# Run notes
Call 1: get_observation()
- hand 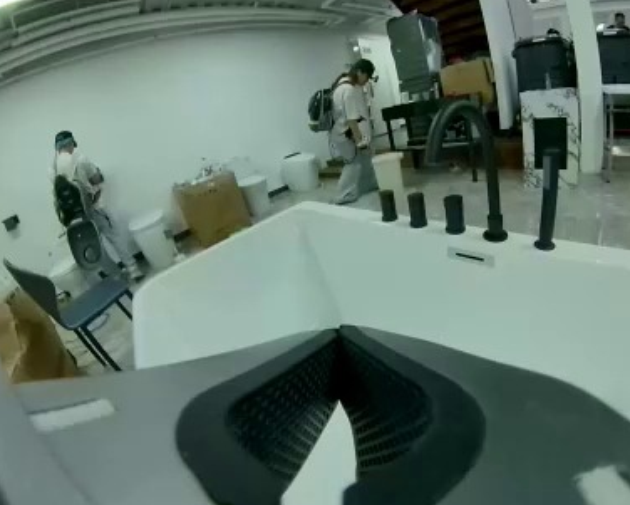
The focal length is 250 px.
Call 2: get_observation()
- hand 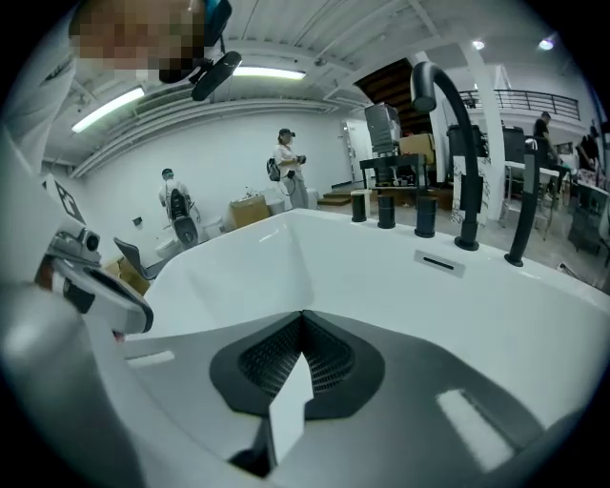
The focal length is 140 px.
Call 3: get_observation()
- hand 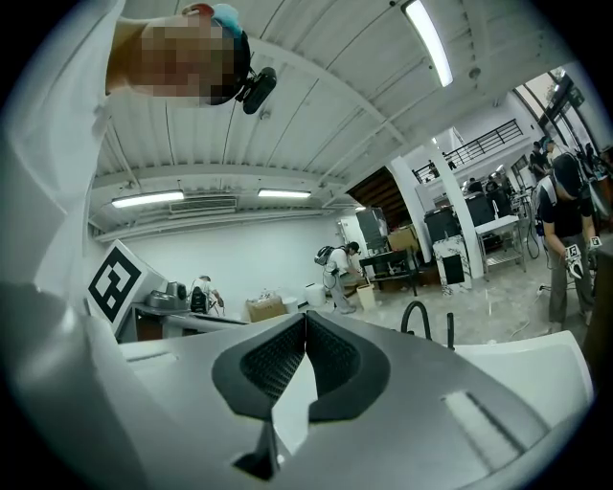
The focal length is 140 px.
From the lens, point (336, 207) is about 15 feet away.
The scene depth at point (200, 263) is 10 feet.
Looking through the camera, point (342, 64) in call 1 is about 13 feet away.
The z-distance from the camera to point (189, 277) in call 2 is 2 feet.
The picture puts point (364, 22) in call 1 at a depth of 12 feet.
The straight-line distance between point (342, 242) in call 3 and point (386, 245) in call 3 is 7 feet.
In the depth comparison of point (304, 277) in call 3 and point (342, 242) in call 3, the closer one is point (304, 277) in call 3.
